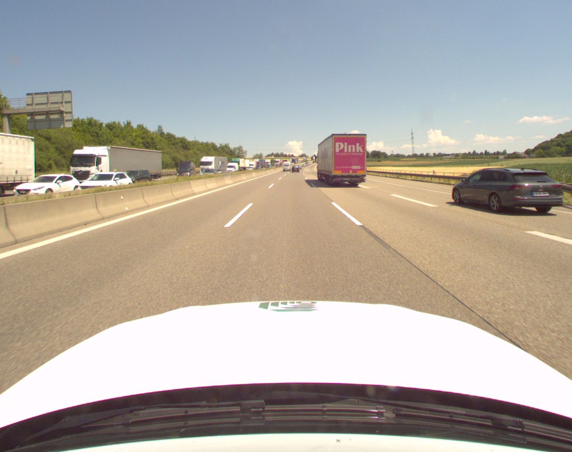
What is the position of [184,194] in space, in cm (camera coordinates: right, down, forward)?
(-558, -176, 1957)

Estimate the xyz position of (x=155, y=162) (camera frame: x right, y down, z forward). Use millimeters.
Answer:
(-17124, -8295, 45972)

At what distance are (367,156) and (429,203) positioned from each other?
10728 millimetres

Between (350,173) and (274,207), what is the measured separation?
41.7 feet

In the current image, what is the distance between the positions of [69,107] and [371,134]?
28491 mm

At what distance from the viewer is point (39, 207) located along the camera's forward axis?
28.3 ft

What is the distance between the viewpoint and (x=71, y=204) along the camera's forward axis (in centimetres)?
983

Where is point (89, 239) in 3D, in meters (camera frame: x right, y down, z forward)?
(-4.37, 0.28, 8.08)

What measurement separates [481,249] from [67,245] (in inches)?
320

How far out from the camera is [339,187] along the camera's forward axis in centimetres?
2734

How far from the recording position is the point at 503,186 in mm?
11430

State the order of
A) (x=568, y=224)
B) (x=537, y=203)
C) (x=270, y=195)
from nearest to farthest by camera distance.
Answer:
(x=568, y=224), (x=537, y=203), (x=270, y=195)

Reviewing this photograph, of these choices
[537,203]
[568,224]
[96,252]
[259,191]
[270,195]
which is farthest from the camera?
[259,191]

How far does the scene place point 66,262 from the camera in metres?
6.18

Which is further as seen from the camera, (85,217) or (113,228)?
(85,217)

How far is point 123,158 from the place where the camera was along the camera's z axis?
123 ft

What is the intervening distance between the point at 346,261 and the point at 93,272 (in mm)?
3921

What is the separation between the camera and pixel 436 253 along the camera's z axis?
254 inches

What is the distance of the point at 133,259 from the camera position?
6.29 metres

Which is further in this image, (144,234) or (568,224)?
(568,224)

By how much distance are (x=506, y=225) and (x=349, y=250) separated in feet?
17.0

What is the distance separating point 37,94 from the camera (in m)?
32.6
